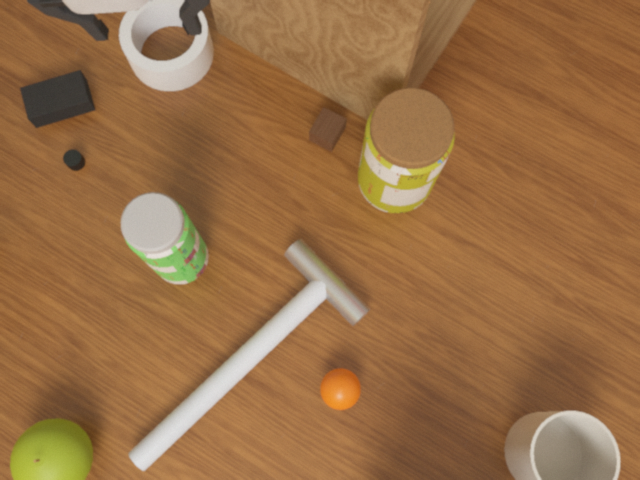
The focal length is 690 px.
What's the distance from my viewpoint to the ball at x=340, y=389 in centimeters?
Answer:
70.8 cm from the camera.
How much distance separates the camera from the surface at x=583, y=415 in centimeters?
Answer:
65.7 cm, roughly.
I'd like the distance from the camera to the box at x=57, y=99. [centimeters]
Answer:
It's about 80.5 cm away.
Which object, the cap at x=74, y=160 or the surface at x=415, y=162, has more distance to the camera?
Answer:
The cap at x=74, y=160, I'd say.
